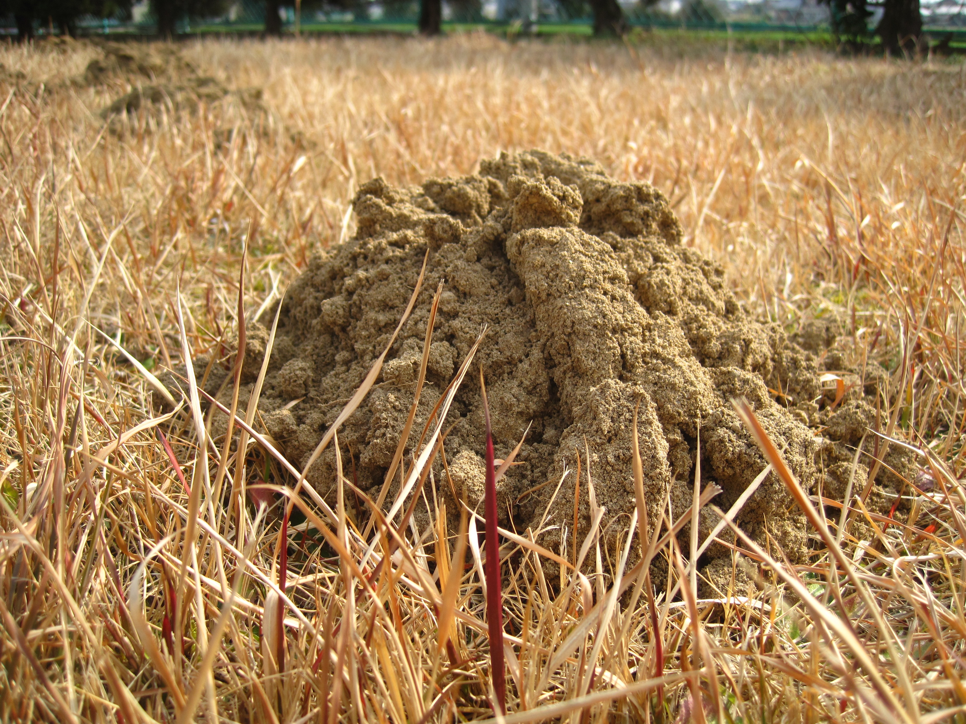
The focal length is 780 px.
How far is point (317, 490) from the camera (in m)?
0.389
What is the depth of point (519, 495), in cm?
36.1
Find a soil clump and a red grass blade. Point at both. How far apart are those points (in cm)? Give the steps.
Soil clump: pixel (545, 354), depth: about 40.3 cm
Red grass blade: pixel (492, 562), depth: about 25.6 cm
Offset across the image: about 7.6 cm
Depth offset = 40.3 - 25.6 = 14.7 cm
Distance = sqrt(offset across the image^2 + depth offset^2) = sqrt(7.6^2 + 14.7^2) = 16.5 cm
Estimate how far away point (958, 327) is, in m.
0.483
